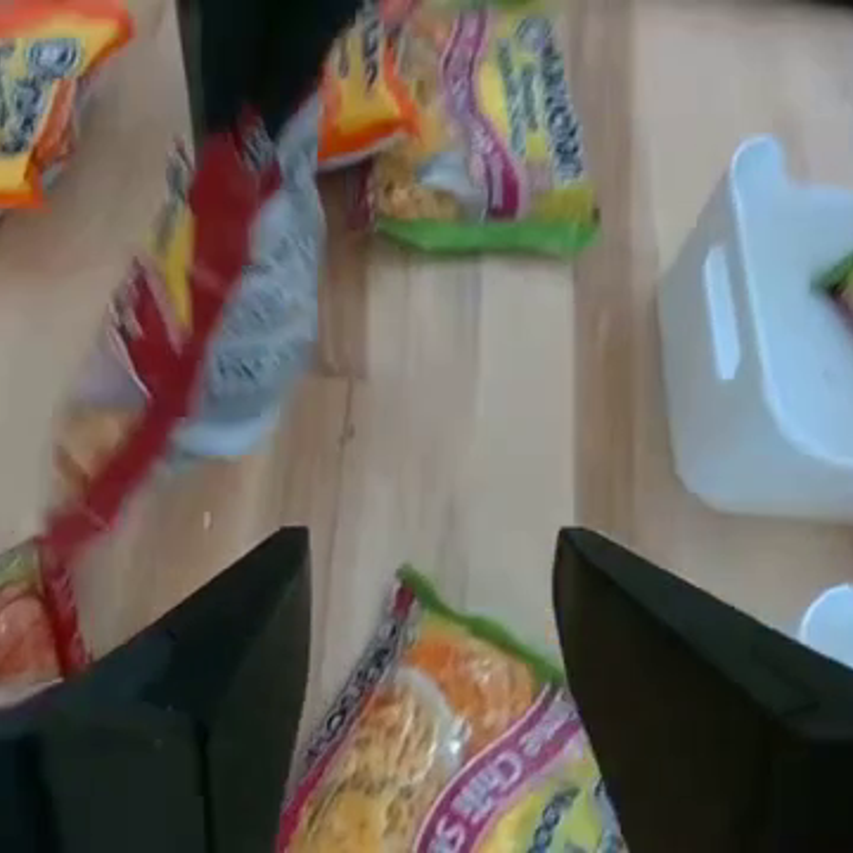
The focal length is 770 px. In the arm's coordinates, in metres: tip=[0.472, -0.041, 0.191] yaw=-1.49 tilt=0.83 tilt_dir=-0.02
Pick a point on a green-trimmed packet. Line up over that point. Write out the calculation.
Green-trimmed packet: pixel (451, 735)
Spot straight below the gripper: (340, 711)
Gap right in the picture ≈ 0.036 m
Gap up in the picture ≈ -0.009 m
Picture right, in the arm's axes = (cos(yaw), sin(yaw)) = (cos(-1.49), sin(-1.49)) = (0.081, -0.997)
Picture up, in the arm's axes = (-sin(yaw), cos(yaw)) = (0.997, 0.081)
Move = gap right × picture right + gap up × picture up = 0.036 × (0.081, -0.997) + (-0.009) × (0.997, 0.081) = (-0.006, -0.037) m
Target = tip + move = (0.472, -0.041) + (-0.006, -0.037) = (0.466, -0.078) m
Length of the move = √((-0.006)² + (-0.037)²) = 0.037 m
Lined up already (within 0.02 m)? 0.037 ≥ 0.02, so no
